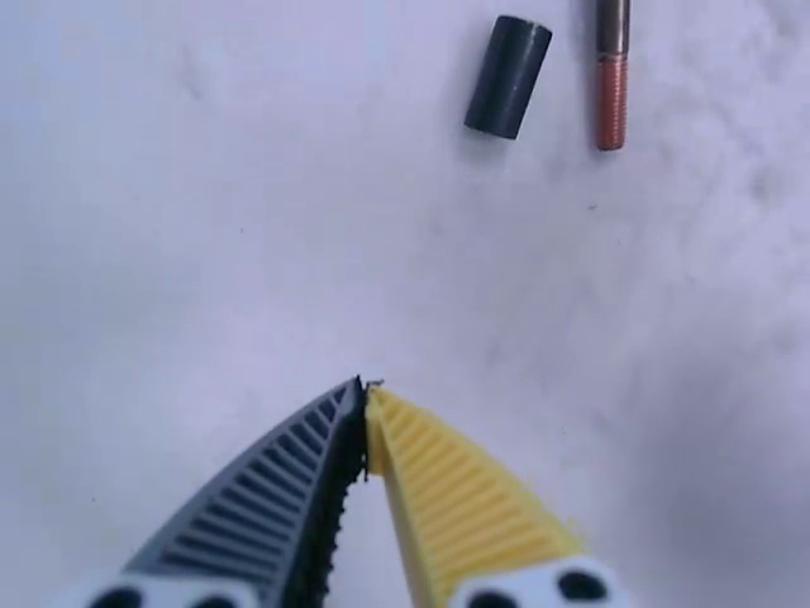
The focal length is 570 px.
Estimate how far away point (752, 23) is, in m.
0.180
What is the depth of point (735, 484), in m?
0.230
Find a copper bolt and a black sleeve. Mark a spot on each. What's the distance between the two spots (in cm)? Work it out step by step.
Copper bolt: at (611, 90), depth ≈ 18.6 cm
Black sleeve: at (506, 77), depth ≈ 18.3 cm
Difference across the image ≈ 3.5 cm
Depth difference = 18.6 − 18.3 = 0.3 cm
Distance = √(difference across the image² + depth difference²) = √(3.5² + 0.3²) = 3.5 cm
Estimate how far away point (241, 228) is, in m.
0.214
